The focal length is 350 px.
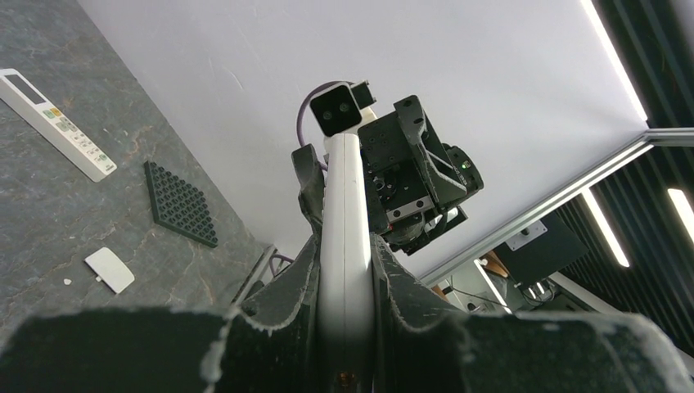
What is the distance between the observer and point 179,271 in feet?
1.61

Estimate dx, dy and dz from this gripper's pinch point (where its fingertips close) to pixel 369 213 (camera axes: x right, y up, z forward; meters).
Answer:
(0.016, 0.006, 0.137)

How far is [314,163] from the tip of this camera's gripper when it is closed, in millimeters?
158

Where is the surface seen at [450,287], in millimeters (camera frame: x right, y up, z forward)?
(289, -268, 1036)

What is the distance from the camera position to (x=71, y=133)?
0.43m

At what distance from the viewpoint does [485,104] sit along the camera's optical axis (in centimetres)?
83.4

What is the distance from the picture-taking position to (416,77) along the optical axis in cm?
81.8

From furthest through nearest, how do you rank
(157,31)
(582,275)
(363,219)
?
(582,275)
(157,31)
(363,219)

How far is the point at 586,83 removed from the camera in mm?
826

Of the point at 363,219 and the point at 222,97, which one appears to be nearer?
the point at 363,219

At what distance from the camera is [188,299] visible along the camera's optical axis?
47.1cm

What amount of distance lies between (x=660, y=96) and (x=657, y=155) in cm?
67.3

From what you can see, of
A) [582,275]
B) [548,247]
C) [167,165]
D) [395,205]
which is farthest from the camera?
[582,275]

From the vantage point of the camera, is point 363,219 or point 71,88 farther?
point 71,88

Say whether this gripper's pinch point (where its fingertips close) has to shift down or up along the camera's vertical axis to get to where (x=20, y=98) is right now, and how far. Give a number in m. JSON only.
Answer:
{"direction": "up", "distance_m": 0.129}

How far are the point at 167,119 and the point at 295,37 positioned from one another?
1.149 ft

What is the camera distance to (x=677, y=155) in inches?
96.80

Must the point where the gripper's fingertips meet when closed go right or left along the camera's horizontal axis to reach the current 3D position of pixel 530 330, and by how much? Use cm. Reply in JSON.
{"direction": "right", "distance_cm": 1.9}

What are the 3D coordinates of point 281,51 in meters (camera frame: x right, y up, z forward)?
(-0.162, 0.329, 0.798)

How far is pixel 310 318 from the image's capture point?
0.08 metres

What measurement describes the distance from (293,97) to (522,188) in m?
0.60

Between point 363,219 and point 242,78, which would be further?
point 242,78

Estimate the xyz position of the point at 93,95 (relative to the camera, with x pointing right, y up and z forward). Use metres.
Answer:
(-0.411, 0.161, 0.554)

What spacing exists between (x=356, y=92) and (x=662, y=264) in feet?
13.23

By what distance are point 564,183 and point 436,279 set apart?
1.310 ft

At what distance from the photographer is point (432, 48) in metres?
0.81

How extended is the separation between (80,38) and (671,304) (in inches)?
181.97
